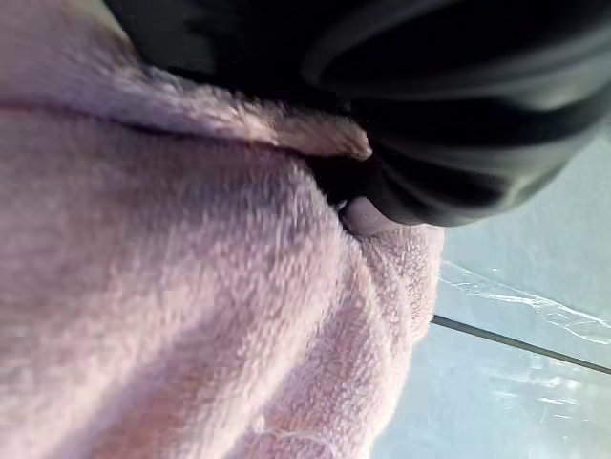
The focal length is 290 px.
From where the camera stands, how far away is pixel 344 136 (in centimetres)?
8.6

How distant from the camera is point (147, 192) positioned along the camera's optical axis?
2.67 inches

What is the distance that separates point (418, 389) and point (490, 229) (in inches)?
5.14

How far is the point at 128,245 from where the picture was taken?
2.52 inches

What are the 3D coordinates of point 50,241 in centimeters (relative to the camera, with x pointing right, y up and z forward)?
(-5.2, 0.0, 5.7)

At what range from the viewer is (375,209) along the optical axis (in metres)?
0.088

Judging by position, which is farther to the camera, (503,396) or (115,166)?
(503,396)

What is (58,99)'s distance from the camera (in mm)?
61

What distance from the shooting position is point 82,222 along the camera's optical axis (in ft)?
0.198

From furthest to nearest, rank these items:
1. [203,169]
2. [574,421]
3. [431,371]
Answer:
[574,421] > [431,371] > [203,169]

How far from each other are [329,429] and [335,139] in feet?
0.276

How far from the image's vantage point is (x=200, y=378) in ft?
0.243

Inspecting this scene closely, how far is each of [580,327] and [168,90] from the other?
37.7 centimetres

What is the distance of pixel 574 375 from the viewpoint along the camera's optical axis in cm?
27.8

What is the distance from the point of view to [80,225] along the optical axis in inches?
2.37

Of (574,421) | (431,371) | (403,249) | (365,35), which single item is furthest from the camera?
(574,421)

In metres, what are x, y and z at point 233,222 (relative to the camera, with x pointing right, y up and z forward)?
(-0.021, 0.005, 0.075)

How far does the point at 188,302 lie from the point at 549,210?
0.295 meters

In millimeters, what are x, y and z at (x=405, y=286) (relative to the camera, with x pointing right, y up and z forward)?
(31, -15, 96)

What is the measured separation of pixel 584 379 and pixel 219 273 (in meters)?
0.389

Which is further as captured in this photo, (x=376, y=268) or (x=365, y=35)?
(x=376, y=268)

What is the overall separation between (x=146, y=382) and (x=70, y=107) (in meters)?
0.065

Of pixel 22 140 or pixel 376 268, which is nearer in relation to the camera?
pixel 22 140
